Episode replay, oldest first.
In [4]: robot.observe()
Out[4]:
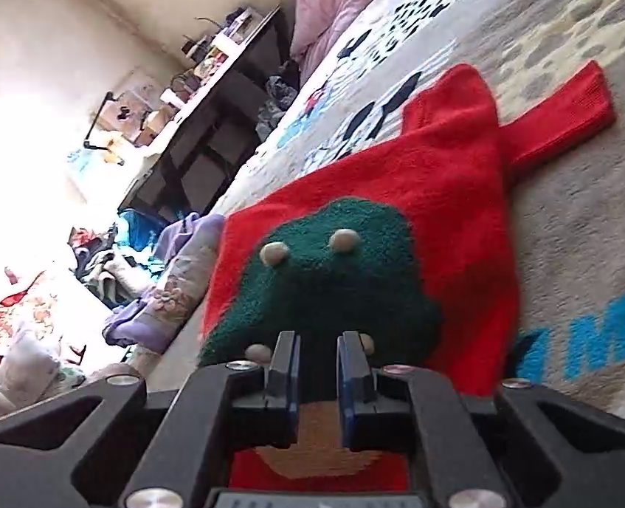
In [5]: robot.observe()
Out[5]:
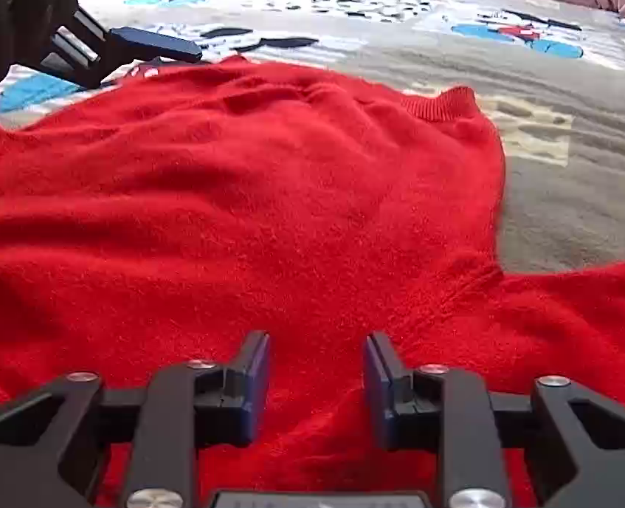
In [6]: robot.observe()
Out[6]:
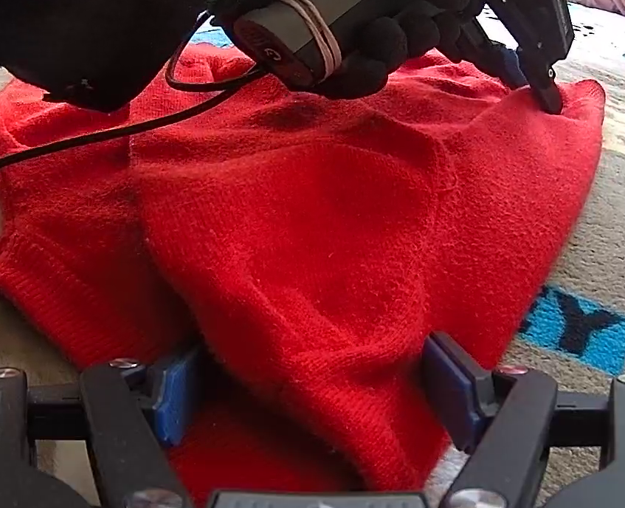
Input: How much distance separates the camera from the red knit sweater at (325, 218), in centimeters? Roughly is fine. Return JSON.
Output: {"estimate_cm": 19}
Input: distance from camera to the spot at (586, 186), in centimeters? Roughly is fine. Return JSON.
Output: {"estimate_cm": 24}
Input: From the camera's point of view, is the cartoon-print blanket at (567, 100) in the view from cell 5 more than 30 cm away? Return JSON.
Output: {"estimate": true}
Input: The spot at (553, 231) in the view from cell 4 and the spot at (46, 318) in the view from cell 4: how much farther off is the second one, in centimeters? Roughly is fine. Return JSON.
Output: {"estimate_cm": 105}
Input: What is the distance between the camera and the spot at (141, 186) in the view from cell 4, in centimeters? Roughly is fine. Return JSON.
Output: {"estimate_cm": 161}
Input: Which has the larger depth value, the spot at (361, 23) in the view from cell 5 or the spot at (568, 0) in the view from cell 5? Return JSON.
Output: {"estimate": "spot at (568, 0) in the view from cell 5"}
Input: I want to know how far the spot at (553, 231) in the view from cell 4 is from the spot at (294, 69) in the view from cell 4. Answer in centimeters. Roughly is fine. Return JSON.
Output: {"estimate_cm": 189}
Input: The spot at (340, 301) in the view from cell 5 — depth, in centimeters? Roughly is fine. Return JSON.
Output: {"estimate_cm": 21}
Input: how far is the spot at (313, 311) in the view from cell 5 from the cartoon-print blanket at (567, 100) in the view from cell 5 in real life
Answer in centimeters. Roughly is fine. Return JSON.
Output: {"estimate_cm": 37}
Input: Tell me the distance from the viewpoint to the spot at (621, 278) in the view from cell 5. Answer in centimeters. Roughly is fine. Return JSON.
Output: {"estimate_cm": 21}
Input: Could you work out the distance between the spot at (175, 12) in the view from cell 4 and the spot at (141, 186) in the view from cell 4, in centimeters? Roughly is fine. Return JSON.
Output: {"estimate_cm": 111}
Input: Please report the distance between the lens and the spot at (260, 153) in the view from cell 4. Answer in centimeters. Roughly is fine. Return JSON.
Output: {"estimate_cm": 124}
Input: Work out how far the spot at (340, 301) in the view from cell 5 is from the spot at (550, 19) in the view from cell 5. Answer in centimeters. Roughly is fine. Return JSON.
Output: {"estimate_cm": 90}
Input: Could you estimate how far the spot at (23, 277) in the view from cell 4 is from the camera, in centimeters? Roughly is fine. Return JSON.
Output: {"estimate_cm": 138}
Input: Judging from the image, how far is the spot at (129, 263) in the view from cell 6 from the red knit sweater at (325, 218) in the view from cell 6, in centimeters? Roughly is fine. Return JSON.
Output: {"estimate_cm": 7}
